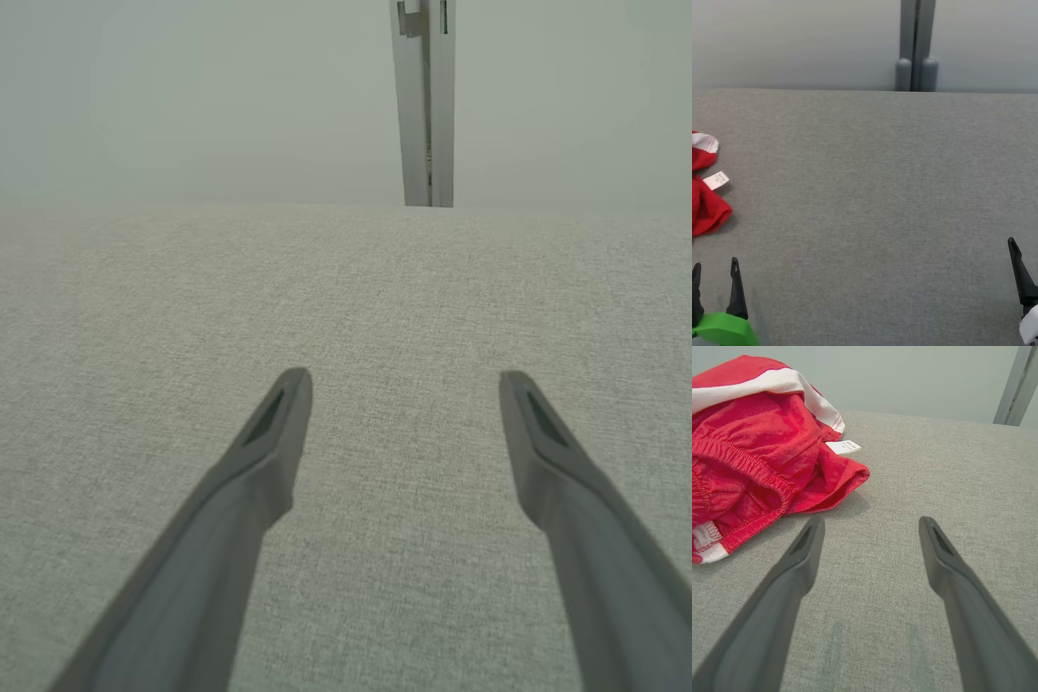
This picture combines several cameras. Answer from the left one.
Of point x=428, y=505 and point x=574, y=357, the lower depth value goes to point x=428, y=505.
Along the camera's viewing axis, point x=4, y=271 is 39.8 cm out.
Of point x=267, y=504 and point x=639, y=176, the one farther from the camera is point x=639, y=176.
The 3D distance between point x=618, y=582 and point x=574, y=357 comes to 18.5 cm.
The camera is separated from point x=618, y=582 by 6.0 cm.
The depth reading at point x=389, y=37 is 59.5 cm.
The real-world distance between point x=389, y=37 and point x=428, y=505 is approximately 61.7 cm.
